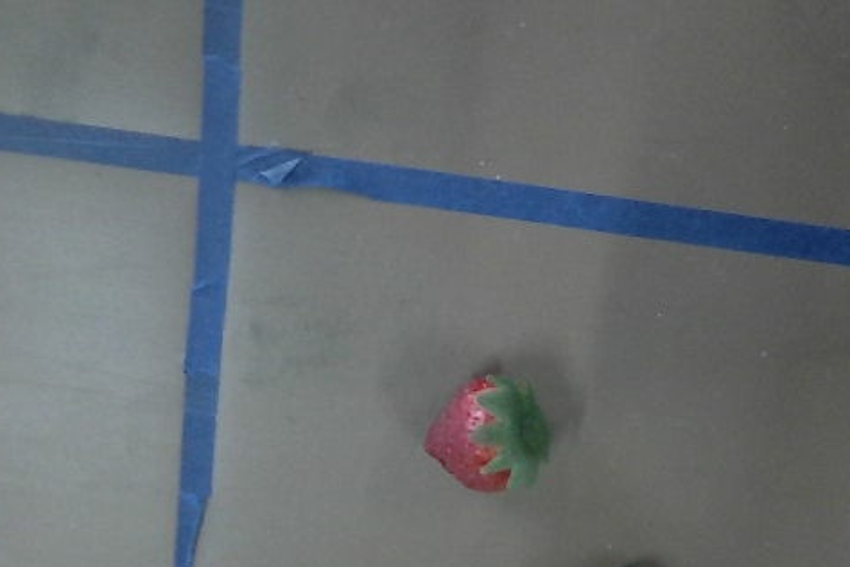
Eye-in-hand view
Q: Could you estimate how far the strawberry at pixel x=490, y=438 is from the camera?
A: 22 cm
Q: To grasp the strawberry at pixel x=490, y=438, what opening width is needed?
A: 3 cm
